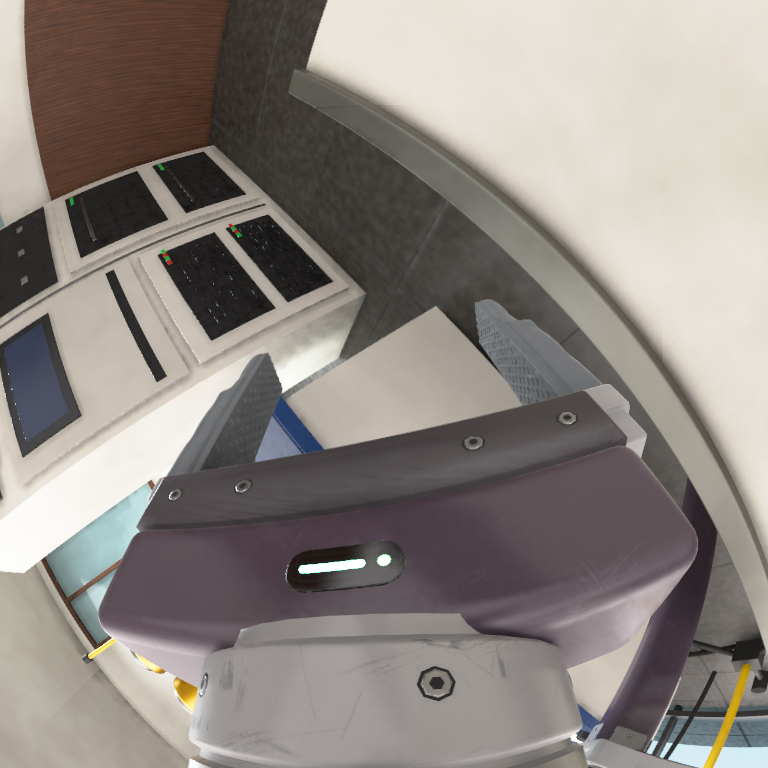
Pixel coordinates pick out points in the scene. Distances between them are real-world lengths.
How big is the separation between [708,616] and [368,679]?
6.974ft

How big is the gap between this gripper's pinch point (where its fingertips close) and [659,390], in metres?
0.195

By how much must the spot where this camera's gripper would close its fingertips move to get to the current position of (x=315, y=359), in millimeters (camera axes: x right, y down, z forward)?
(-349, -107, 1628)

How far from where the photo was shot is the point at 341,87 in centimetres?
24.4

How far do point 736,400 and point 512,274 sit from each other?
977mm

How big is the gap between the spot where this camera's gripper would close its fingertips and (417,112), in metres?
0.201

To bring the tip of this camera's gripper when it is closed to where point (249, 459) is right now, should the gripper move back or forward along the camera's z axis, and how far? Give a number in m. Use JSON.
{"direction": "back", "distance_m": 0.048}

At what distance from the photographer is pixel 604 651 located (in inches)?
2.01

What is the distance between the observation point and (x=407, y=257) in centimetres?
131.9

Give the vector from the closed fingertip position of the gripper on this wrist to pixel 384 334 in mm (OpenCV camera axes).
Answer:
(8, -213, 1475)

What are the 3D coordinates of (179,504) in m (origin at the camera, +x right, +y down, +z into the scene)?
(-0.048, 0.028, 0.071)

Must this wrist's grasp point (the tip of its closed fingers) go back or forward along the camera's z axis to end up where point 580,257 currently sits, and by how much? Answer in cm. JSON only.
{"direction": "forward", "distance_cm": 2.1}

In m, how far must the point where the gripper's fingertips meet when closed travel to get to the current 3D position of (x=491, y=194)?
0.139

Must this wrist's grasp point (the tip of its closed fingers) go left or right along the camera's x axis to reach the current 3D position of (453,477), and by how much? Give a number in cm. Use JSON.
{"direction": "right", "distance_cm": 1.8}

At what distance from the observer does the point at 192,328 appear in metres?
1.202

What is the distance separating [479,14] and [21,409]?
1.543 meters

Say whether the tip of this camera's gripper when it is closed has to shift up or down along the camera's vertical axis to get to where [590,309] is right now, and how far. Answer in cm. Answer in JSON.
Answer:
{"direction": "up", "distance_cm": 3.0}

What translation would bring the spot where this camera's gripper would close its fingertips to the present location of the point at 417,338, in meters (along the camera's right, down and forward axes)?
(0.117, -0.132, 0.988)

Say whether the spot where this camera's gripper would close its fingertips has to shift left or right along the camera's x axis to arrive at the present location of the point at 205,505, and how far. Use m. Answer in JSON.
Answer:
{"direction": "left", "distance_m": 0.035}

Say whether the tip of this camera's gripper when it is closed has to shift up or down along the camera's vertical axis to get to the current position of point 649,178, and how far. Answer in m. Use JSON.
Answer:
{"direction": "up", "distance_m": 0.102}
